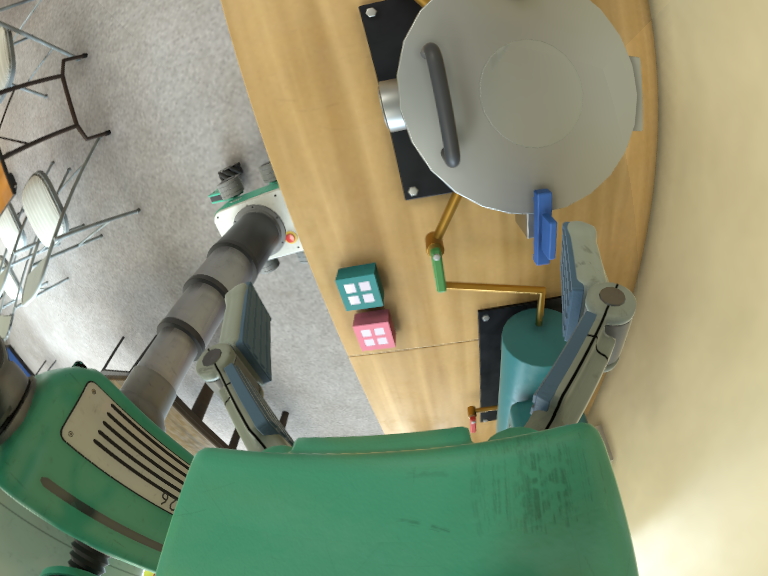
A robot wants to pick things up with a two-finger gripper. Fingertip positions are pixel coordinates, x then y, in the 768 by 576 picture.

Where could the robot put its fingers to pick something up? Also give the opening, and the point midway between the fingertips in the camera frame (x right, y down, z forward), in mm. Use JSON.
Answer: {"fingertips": [[332, 268], [382, 269]], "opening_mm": 81, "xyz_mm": [-43, -31, 524]}

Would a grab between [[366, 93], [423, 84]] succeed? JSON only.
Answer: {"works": false, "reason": "finger_hits_object"}

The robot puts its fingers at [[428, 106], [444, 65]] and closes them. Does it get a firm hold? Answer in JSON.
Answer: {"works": false, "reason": "too_narrow"}

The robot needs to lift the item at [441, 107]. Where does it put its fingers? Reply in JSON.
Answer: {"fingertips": [[418, 107], [460, 100]]}

